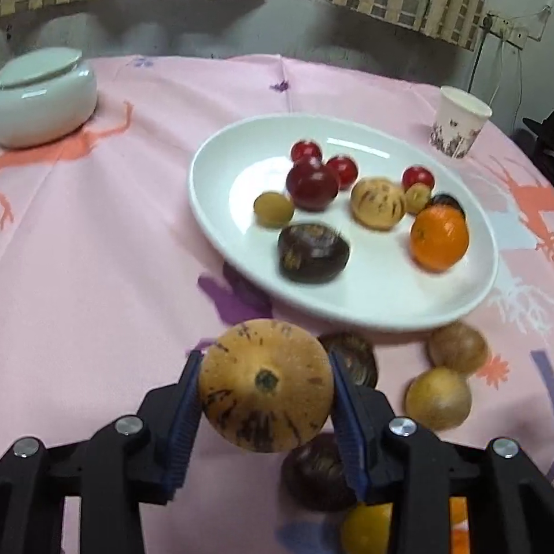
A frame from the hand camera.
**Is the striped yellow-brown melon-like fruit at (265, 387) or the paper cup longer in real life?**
The paper cup.

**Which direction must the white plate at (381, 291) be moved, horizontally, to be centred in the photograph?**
Left.

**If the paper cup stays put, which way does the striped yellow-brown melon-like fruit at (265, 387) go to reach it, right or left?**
Right.

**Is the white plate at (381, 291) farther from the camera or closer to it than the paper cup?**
Closer.

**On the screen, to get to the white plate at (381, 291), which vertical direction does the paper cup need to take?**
Down.

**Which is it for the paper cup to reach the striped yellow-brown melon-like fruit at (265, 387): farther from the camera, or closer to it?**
Closer.

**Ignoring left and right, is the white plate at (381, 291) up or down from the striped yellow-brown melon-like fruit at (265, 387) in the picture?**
Up.

